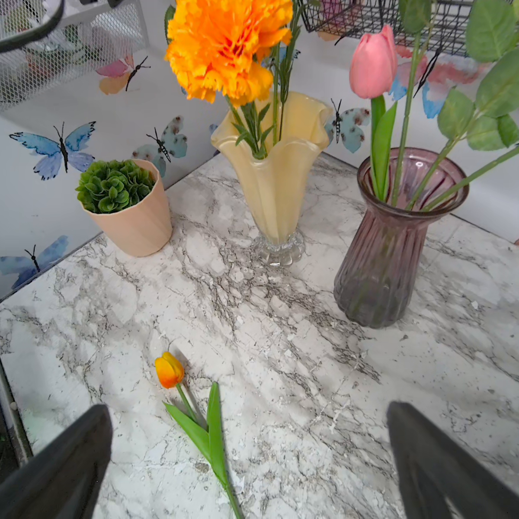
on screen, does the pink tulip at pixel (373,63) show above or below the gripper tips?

In the picture, the pink tulip at pixel (373,63) is above the gripper tips.

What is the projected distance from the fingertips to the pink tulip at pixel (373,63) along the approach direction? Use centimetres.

Roughly 19.2 centimetres.

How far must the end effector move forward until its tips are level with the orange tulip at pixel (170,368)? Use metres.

0.221 metres ahead.

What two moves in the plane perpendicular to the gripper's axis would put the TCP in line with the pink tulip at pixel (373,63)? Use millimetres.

In gripper coordinates, pointing the fingers straight at the pink tulip at pixel (373,63) calls for a shift of 95 millimetres right and 112 millimetres up.

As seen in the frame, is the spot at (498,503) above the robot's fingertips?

No.

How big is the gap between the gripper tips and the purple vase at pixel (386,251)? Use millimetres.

Close to 275 millimetres.

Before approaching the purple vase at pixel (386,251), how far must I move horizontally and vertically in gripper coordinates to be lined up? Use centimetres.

The in-plane displacement from the gripper axis to the purple vase at pixel (386,251) amounts to 15.3 centimetres right and 4.8 centimetres down.

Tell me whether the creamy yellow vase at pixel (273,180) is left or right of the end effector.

Going by the photo, right.

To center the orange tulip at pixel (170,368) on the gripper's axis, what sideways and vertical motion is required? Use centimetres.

The alignment correction needed for the orange tulip at pixel (170,368) in gripper coordinates is 9.9 centimetres left and 20.8 centimetres down.

